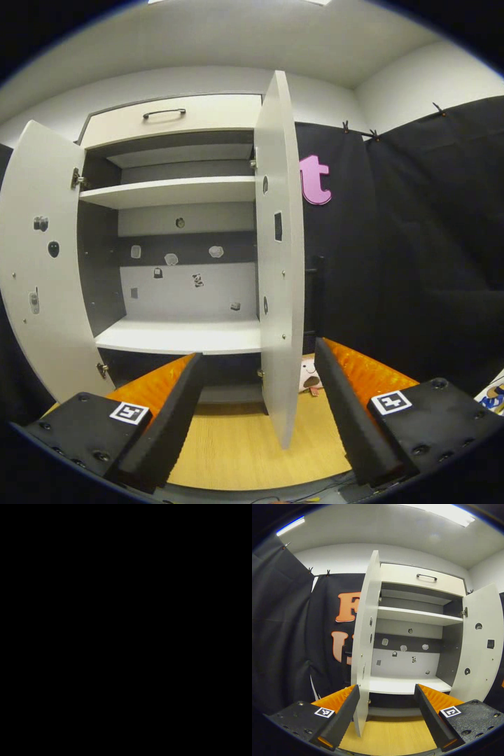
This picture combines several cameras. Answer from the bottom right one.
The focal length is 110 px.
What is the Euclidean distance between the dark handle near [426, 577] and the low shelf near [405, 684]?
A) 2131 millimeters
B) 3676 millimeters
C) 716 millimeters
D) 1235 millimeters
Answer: C
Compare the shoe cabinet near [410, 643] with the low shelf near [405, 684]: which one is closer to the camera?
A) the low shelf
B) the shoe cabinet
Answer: A
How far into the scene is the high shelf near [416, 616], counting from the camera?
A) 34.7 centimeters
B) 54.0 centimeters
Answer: B
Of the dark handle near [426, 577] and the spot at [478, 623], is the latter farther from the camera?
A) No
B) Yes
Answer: A
